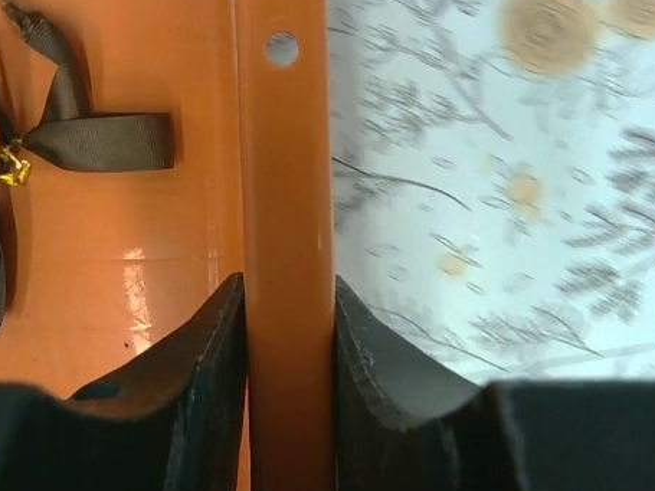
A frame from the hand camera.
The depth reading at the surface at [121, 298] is 8.0 inches.
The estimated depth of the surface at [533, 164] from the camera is 9.2 inches.
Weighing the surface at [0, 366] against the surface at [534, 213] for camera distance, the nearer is the surface at [0, 366].
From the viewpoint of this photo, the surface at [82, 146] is 7.3 inches away.
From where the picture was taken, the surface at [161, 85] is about 7.5 inches away.
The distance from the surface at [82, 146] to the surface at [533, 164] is 6.9 inches.
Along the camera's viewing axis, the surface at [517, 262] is 9.4 inches out.
